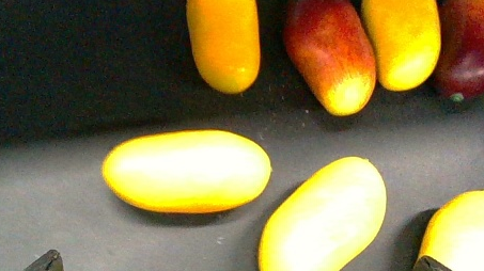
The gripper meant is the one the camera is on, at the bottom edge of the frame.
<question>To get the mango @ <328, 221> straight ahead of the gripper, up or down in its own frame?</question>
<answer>It's down.</answer>
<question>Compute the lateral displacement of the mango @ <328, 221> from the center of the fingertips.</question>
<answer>Around 77 millimeters right.</answer>
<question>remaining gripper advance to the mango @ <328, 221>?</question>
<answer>Still 158 millimeters.</answer>
